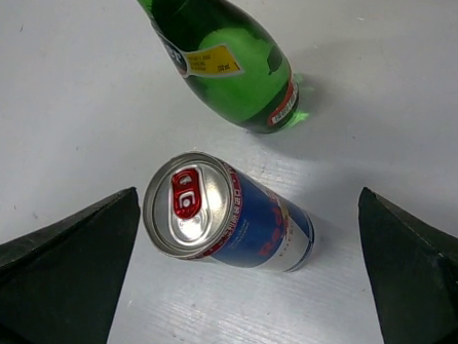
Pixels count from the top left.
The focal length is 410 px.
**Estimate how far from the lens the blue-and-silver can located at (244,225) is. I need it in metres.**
0.193 metres

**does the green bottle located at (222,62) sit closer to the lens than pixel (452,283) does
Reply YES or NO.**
NO

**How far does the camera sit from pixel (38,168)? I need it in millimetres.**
470 millimetres

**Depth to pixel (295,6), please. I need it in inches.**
14.1 inches

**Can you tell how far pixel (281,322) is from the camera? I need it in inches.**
11.6 inches

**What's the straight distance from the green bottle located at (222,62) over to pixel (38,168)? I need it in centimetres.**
31.4 centimetres

